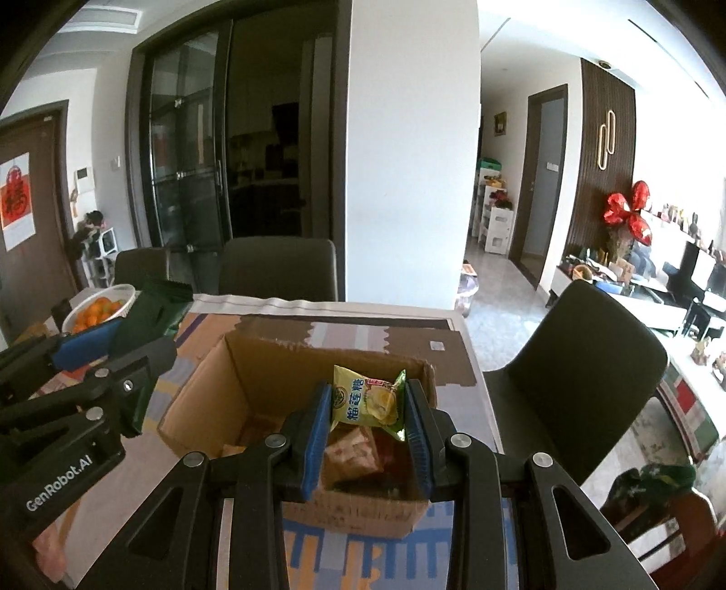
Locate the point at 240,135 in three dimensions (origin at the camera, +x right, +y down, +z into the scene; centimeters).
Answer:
(-78.7, -109.7, 135.5)

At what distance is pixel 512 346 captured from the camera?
5.578 ft

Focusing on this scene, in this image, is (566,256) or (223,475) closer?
(223,475)

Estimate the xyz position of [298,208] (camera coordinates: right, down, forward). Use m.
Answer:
(-0.430, -0.652, 1.643)

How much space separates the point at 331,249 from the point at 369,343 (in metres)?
0.321

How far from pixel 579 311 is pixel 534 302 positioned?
200.0 centimetres

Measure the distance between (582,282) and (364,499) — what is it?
0.708m

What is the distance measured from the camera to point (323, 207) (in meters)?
1.431

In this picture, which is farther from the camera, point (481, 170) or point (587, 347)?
point (481, 170)

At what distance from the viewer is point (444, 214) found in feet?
4.048

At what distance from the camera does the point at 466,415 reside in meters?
0.385

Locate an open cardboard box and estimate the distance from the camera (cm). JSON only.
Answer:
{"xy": [213, 390], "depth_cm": 26.8}

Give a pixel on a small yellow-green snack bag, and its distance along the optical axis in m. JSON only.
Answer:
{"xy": [365, 402], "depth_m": 0.114}

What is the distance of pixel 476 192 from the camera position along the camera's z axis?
3557mm

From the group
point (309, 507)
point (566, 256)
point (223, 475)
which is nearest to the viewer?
point (223, 475)

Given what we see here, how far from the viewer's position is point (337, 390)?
11.9cm

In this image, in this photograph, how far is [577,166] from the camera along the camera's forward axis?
154.8 centimetres

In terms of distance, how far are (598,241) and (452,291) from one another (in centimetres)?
167.9

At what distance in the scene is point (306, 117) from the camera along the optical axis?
1.246 m
